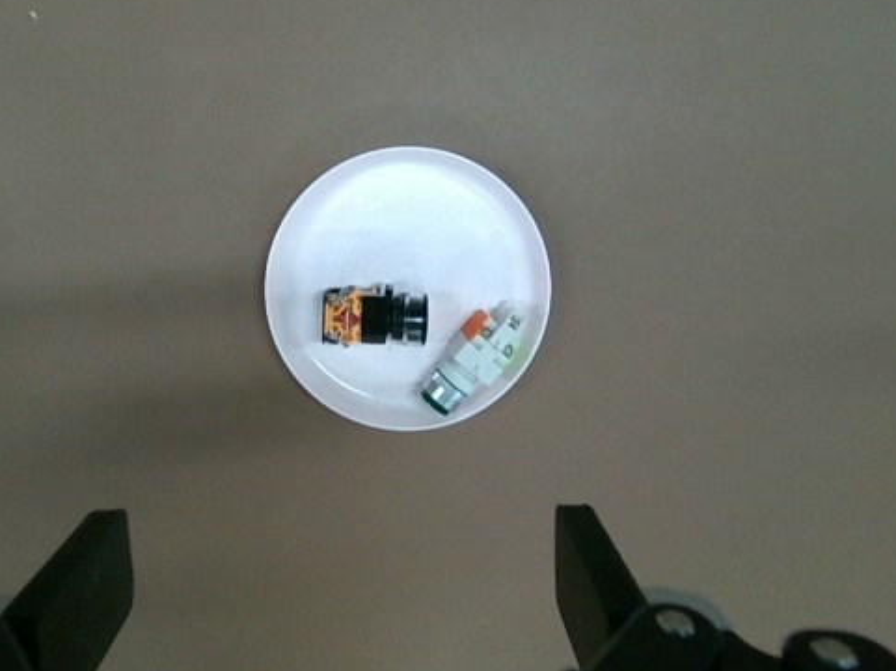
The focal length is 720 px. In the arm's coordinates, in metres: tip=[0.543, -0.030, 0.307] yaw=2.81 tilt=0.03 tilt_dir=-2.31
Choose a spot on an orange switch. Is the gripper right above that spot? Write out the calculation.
Orange switch: at (367, 315)
Going straight down, the gripper lands at: (362, 313)
Gap right in the image: about 0.003 m
Gap up in the image: about -0.002 m
Image right, in the arm's axes = (cos(yaw), sin(yaw)) = (cos(2.81), sin(2.81)) = (-0.946, 0.326)
Image up, in the arm's axes = (-sin(yaw), cos(yaw)) = (-0.326, -0.946)
Move = gap right * image right + gap up * image up = 0.003 * (-0.946, 0.326) + (-0.002) * (-0.326, -0.946) = (-0.002, 0.003) m
Target = tip + move = (0.543, -0.030) + (-0.002, 0.003) = (0.541, -0.027) m
Length of the move = sqrt((-0.002)^2 + 0.003^2) = 0.004 m
Lined up (within 0.02 m)? 0.004 < 0.02, so yes
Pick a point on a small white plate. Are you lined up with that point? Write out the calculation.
Small white plate: at (349, 209)
Going straight down, the gripper lands at: (362, 313)
Gap right in the image: about -0.008 m
Gap up in the image: about 0.064 m
Image right, in the arm's axes = (cos(yaw), sin(yaw)) = (cos(2.81), sin(2.81)) = (-0.946, 0.326)
Image up, in the arm's axes = (-sin(yaw), cos(yaw)) = (-0.326, -0.946)
Move = gap right * image right + gap up * image up = -0.008 * (-0.946, 0.326) + 0.064 * (-0.326, -0.946) = (-0.013, -0.063) m
Target = tip + move = (0.543, -0.030) + (-0.013, -0.063) = (0.530, -0.093) m
Length of the move = sqrt((-0.013)^2 + (-0.063)^2) = 0.064 m
Lined up (within 0.02 m)? 0.064 >= 0.02, so no
